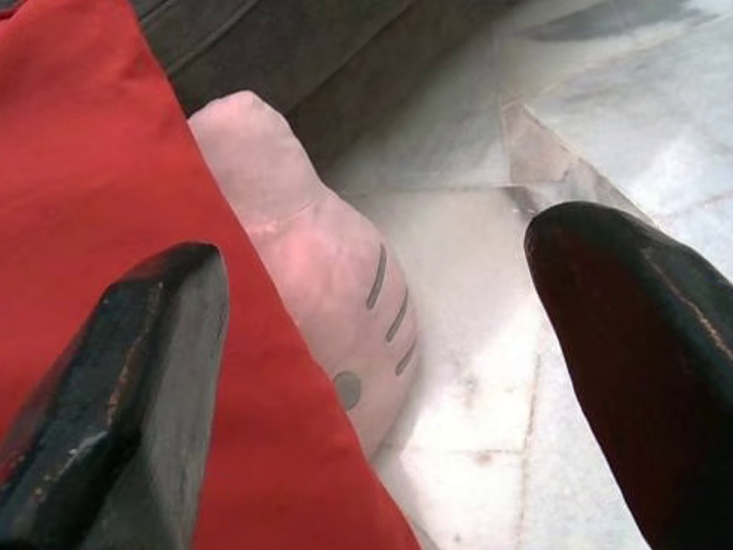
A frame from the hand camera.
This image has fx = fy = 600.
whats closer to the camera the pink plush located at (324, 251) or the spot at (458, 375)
The pink plush located at (324, 251).
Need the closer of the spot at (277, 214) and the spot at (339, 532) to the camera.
The spot at (339, 532).
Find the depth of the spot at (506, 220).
About 70.5 cm.
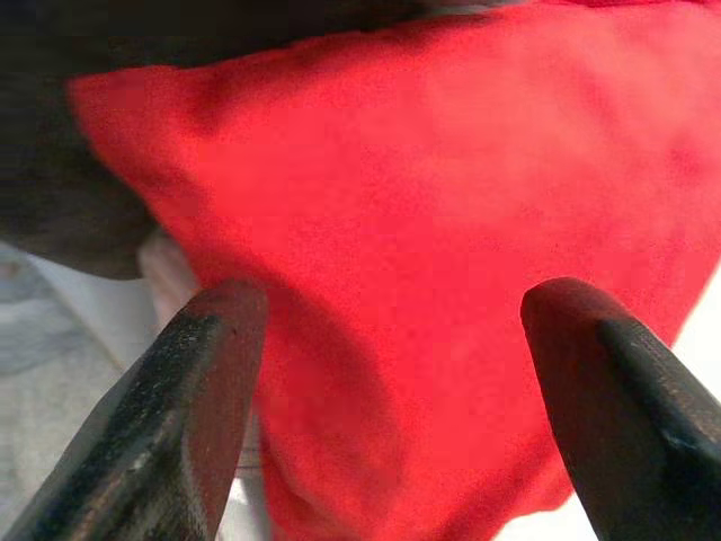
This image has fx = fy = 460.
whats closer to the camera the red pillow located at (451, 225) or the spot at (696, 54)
The red pillow located at (451, 225).
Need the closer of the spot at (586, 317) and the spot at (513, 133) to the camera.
The spot at (586, 317).
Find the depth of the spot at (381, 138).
About 14.0 cm.
